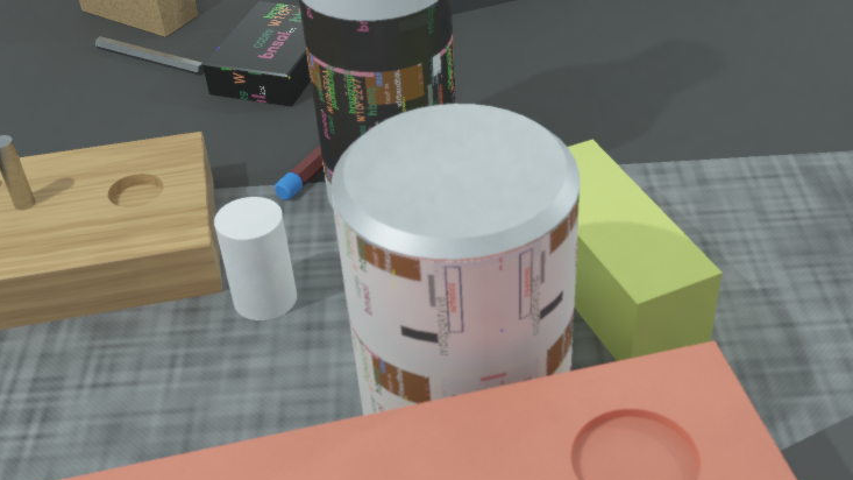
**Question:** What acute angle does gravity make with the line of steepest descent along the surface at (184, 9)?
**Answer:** 0 deg

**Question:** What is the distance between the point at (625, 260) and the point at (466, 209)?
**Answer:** 4 inches

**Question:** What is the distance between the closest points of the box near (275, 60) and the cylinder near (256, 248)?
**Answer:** 5 inches

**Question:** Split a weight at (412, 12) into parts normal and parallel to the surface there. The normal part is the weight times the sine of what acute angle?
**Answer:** 1 deg

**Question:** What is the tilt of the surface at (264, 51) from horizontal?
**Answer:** 0 deg

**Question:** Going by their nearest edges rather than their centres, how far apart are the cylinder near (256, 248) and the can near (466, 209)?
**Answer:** 2 inches

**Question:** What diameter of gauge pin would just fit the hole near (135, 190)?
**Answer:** 1 inch

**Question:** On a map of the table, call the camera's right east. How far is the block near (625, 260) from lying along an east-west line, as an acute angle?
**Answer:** 66 deg

